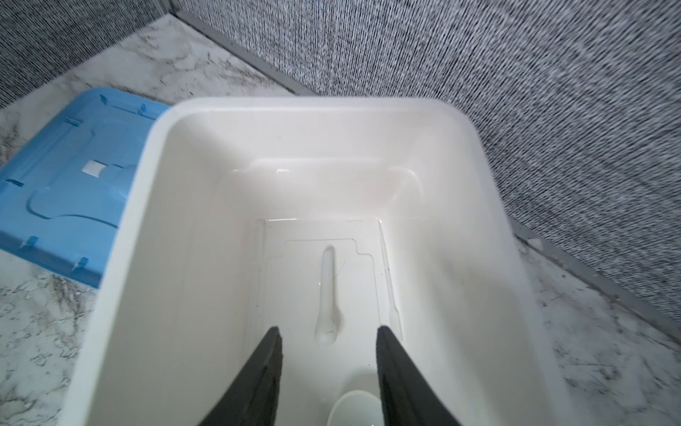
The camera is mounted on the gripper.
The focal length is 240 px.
In this image, point (439, 95) is behind the small round white bowl at (354, 407) by roughly 70 mm.
In this image, point (104, 39) is behind the short white pestle at (327, 288) by roughly 194 mm.
From the camera's viewpoint, the farther of point (366, 382) and point (591, 260) is point (591, 260).
A string stretched from point (104, 39) to the short white pestle at (327, 288) would measure 647 mm.
The depth at point (233, 31) is 476 mm.
Seen from the camera, of point (275, 265) and point (191, 149) the further one is point (275, 265).
